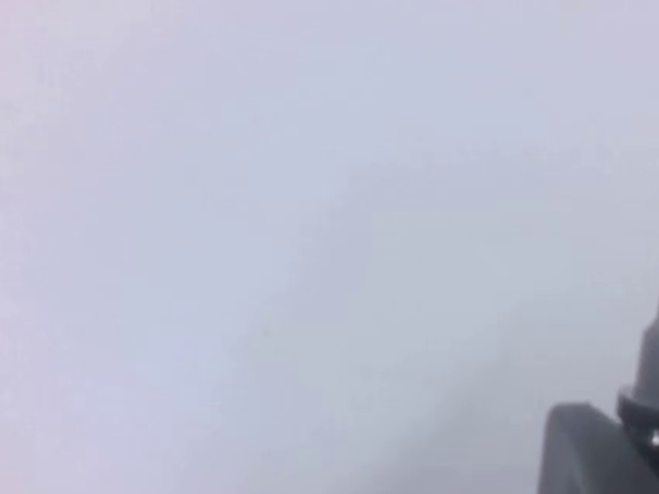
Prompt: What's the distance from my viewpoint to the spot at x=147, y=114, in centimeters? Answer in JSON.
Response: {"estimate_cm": 20.8}

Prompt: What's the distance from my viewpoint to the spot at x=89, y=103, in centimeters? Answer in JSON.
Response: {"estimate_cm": 20.8}

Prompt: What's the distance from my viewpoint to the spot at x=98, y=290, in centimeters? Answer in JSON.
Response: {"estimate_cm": 21.9}

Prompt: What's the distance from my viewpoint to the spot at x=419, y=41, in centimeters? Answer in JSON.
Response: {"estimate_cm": 18.4}

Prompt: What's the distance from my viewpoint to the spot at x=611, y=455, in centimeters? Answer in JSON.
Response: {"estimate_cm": 10.1}

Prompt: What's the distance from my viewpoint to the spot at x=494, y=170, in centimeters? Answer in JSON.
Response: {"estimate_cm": 18.8}

